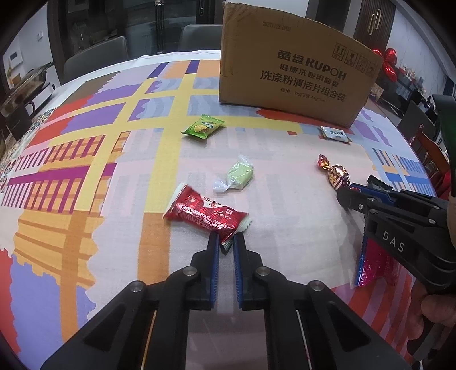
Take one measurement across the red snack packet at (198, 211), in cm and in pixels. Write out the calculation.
Physical span ~ 5.5 cm
Endpoints: (171, 197), (236, 232)
Span in the image = sqrt((236 - 171)**2 + (232 - 197)**2) = 74 px
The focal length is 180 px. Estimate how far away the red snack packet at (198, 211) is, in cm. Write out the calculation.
Distance from the camera = focal length * physical span / span in the image = 180 * 5.5 / 74 = 13.4 cm
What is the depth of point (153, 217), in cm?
13.6
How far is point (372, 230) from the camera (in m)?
0.09
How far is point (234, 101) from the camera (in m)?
0.23
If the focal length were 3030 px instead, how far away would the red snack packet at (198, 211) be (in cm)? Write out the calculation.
Distance from the camera = focal length * physical span / span in the image = 3030 * 5.5 / 74 = 225.2 cm
